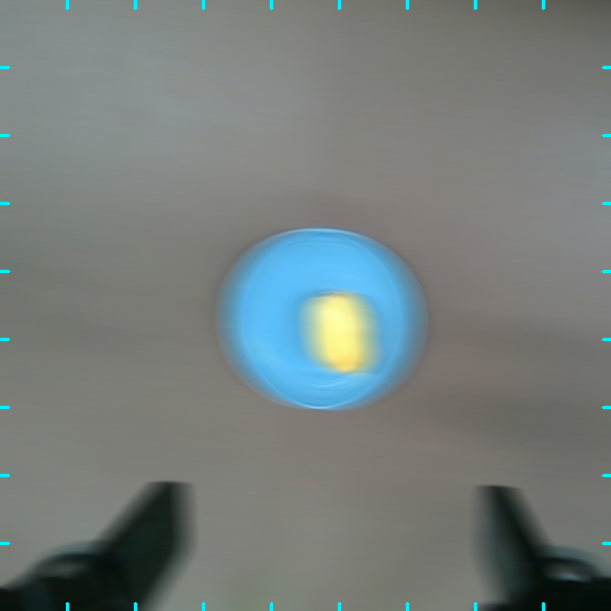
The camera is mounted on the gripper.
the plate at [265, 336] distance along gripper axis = 0.402 metres.
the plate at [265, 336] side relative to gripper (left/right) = Left.
